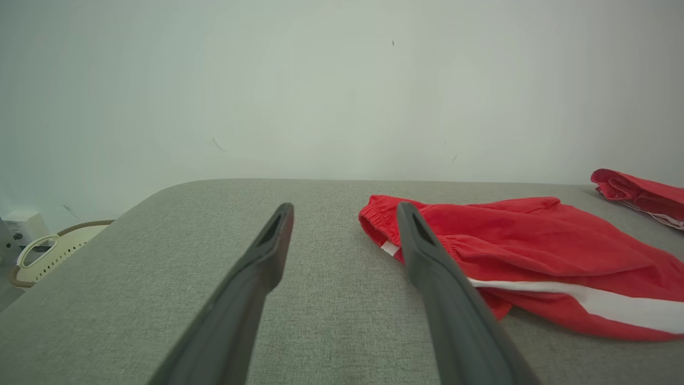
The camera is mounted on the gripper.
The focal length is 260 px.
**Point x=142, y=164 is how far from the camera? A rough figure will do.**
I'd estimate 60cm.

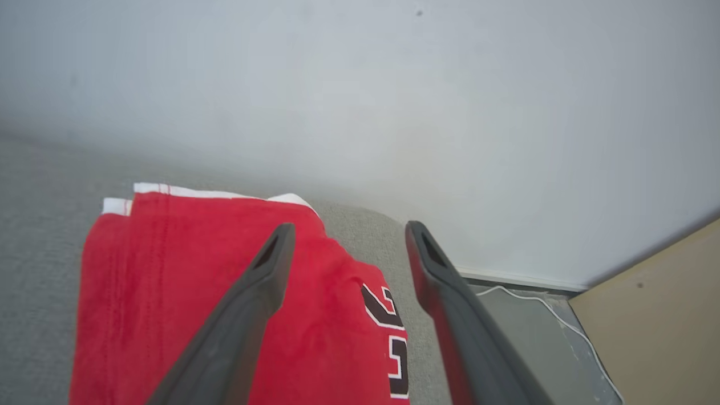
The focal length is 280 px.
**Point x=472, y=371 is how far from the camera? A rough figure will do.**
I'd estimate 6cm.

